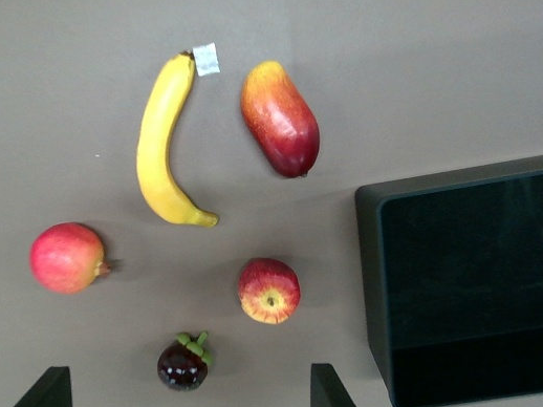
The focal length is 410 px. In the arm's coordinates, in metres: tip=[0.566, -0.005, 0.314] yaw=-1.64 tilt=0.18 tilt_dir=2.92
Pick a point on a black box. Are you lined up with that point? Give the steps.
Black box: at (457, 241)
Where the gripper would land: (217, 201)
Error right in the image ≈ 0.287 m
Error up in the image ≈ -0.054 m
Image right, in the arm's axes = (cos(yaw), sin(yaw)) = (cos(-1.64), sin(-1.64)) = (-0.069, -0.998)
Image up, in the arm's axes = (-sin(yaw), cos(yaw)) = (0.998, -0.069)
Move = error right * image right + error up * image up = 0.287 * (-0.069, -0.998) + (-0.054) * (0.998, -0.069) = (-0.074, -0.283) m
New position = tip + move = (0.566, -0.005) + (-0.074, -0.283) = (0.492, -0.288) m
Distance to move = sqrt((-0.074)^2 + (-0.283)^2) = 0.293 m
Lined up (within 0.02 m)? 0.293 >= 0.02, so no
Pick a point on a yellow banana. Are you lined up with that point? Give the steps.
Yellow banana: at (164, 195)
Where the gripper would land: (217, 201)
Error right in the image ≈ -0.056 m
Error up in the image ≈ 0.015 m
Image right, in the arm's axes = (cos(yaw), sin(yaw)) = (cos(-1.64), sin(-1.64)) = (-0.069, -0.998)
Image up, in the arm's axes = (-sin(yaw), cos(yaw)) = (0.998, -0.069)
Move = error right * image right + error up * image up = -0.056 * (-0.069, -0.998) + 0.015 * (0.998, -0.069) = (0.019, 0.055) m
New position = tip + move = (0.566, -0.005) + (0.019, 0.055) = (0.585, 0.050) m
Distance to move = sqrt(0.019^2 + 0.055^2) = 0.058 m
Lined up (within 0.02 m)? 0.058 >= 0.02, so no
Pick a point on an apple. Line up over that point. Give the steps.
Apple: at (268, 288)
Where the gripper would land: (217, 201)
Error right in the image ≈ 0.056 m
Error up in the image ≈ -0.083 m
Image right, in the arm's axes = (cos(yaw), sin(yaw)) = (cos(-1.64), sin(-1.64)) = (-0.069, -0.998)
Image up, in the arm's axes = (-sin(yaw), cos(yaw)) = (0.998, -0.069)
Move = error right * image right + error up * image up = 0.056 * (-0.069, -0.998) + (-0.083) * (0.998, -0.069) = (-0.087, -0.050) m
New position = tip + move = (0.566, -0.005) + (-0.087, -0.050) = (0.479, -0.055) m
Distance to move = sqrt((-0.087)^2 + (-0.050)^2) = 0.100 m
Lined up already (within 0.02 m)? 0.100 >= 0.02, so no
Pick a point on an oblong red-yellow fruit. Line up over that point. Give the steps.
Oblong red-yellow fruit: at (280, 119)
Where the gripper would land: (217, 201)
Error right in the image ≈ 0.066 m
Error up in the image ≈ 0.094 m
Image right, in the arm's axes = (cos(yaw), sin(yaw)) = (cos(-1.64), sin(-1.64)) = (-0.069, -0.998)
Image up, in the arm's axes = (-sin(yaw), cos(yaw)) = (0.998, -0.069)
Move = error right * image right + error up * image up = 0.066 * (-0.069, -0.998) + 0.094 * (0.998, -0.069) = (0.089, -0.072) m
New position = tip + move = (0.566, -0.005) + (0.089, -0.072) = (0.655, -0.077) m
Distance to move = sqrt(0.089^2 + (-0.072)^2) = 0.114 m
Lined up already (within 0.02 m)? 0.114 >= 0.02, so no
